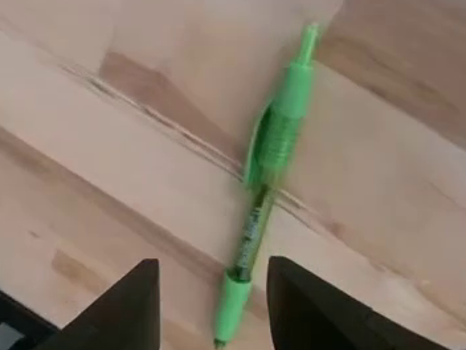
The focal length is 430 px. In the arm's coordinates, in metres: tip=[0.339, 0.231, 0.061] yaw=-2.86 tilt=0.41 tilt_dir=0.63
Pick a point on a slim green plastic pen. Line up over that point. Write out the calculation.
Slim green plastic pen: pixel (265, 179)
Spot straight below the gripper: (261, 181)
Error right in the picture ≈ 0.001 m
Error up in the picture ≈ 0.001 m
Picture right, in the arm's axes = (cos(yaw), sin(yaw)) = (cos(-2.86), sin(-2.86)) = (-0.961, -0.278)
Picture up, in the arm's axes = (-sin(yaw), cos(yaw)) = (0.278, -0.961)
Move = error right × picture right + error up × picture up = 0.001 × (-0.961, -0.278) + 0.001 × (0.278, -0.961) = (-0.001, -0.001) m
Goal = tip + move = (0.339, 0.231) + (-0.001, -0.001) = (0.338, 0.230) m
Distance to move = √((-0.001)² + (-0.001)²) = 0.001 m
Already lined up (within 0.02 m)? 0.001 < 0.02, so yes
